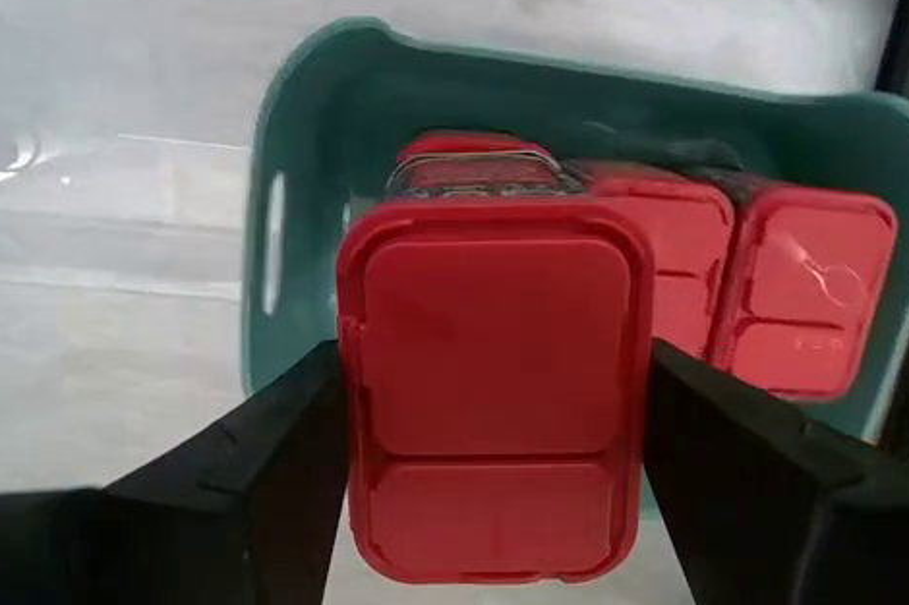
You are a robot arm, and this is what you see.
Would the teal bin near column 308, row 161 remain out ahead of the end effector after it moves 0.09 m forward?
yes
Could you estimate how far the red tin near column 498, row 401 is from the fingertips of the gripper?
around 1.1 cm
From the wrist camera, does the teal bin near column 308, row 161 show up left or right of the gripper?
left
